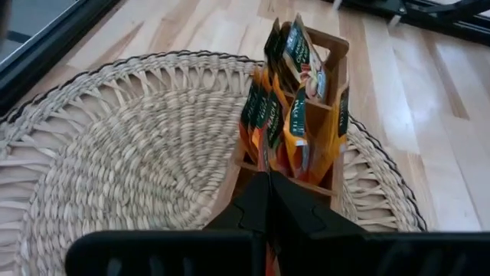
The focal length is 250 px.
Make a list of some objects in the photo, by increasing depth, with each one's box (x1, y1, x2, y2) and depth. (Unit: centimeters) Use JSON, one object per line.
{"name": "tea bag packet", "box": [239, 67, 261, 162], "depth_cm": 16.0}
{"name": "tea bag packet", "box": [309, 82, 349, 185], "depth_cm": 16.1}
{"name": "tea bag packet", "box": [283, 84, 311, 181], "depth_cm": 16.3}
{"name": "tea bag packet", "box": [267, 84, 292, 176], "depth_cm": 18.6}
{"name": "tea bag packet", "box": [264, 18, 286, 74], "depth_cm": 20.5}
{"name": "tea bag packet", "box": [283, 14, 328, 103], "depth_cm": 21.1}
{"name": "round woven placemat", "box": [0, 51, 426, 275], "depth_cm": 21.7}

